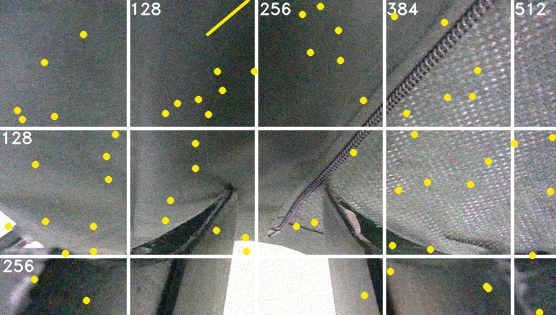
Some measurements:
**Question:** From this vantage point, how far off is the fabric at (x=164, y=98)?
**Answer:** 0.103 metres

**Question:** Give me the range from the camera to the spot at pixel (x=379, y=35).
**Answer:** 0.089 metres

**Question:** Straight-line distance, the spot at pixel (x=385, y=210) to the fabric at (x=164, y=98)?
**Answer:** 0.120 metres

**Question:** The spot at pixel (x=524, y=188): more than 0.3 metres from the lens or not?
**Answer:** No

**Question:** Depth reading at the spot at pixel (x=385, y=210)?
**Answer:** 0.151 metres

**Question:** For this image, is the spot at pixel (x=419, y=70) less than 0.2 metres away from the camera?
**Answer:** Yes

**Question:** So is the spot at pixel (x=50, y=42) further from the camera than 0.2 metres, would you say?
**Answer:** No

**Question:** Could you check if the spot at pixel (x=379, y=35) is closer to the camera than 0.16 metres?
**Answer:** Yes

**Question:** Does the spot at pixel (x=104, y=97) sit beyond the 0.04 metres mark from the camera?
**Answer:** Yes

